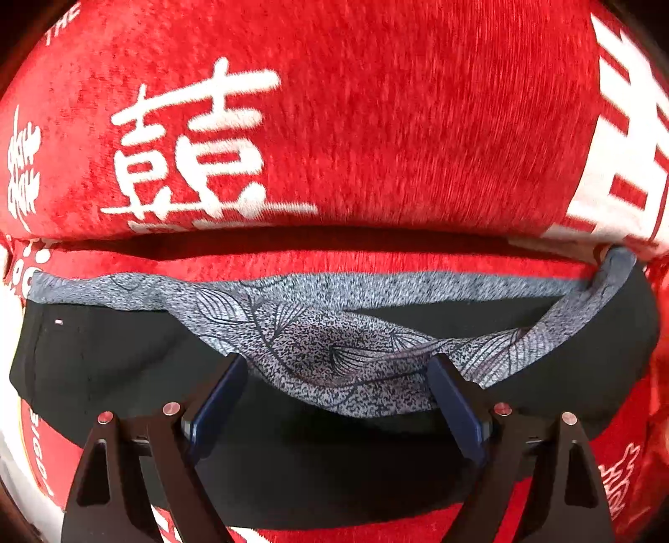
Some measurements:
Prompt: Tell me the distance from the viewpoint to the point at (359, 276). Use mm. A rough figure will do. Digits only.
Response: 175

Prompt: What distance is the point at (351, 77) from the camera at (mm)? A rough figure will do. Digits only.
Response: 100

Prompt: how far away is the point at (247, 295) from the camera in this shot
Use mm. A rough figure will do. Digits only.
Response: 170

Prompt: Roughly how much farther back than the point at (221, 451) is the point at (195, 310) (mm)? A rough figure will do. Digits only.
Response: 32

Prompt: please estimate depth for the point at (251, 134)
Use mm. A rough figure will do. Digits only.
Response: 126

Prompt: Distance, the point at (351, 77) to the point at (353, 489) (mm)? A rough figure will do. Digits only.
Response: 231

